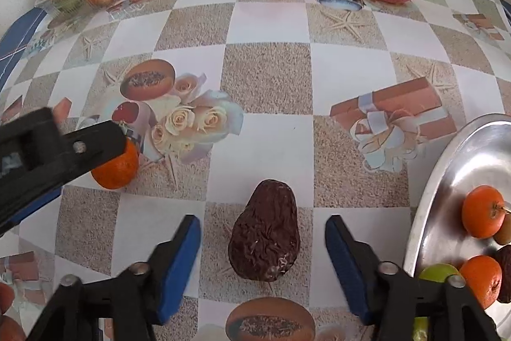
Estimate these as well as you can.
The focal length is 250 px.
> In this wrist-camera shot, is the dark wrinkled avocado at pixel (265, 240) to the right or the left of the orange at pixel (117, 172)?
Right
> For grasp planning: is the width of the dark wrinkled avocado less than 10mm? Write 1 for yes and 0 for no.
0
> Starting at the dark wrinkled avocado in the picture, would you move down or up to reach the orange at pixel (117, 172)?
Up
